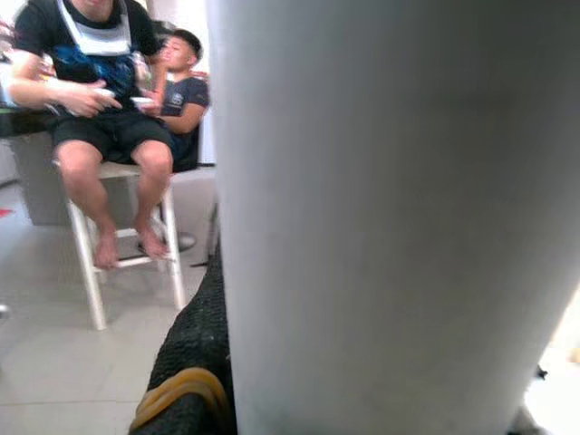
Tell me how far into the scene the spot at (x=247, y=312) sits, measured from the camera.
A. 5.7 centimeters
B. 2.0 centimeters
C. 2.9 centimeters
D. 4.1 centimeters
A

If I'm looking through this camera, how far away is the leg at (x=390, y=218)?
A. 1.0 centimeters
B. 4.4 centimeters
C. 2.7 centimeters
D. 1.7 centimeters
B

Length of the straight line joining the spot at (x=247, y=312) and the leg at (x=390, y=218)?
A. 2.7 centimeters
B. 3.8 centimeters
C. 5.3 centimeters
A

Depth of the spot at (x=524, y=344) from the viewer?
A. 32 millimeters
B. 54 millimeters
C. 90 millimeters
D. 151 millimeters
B

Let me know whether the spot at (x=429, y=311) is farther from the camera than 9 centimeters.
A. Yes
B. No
B

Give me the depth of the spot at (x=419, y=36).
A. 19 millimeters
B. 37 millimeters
B

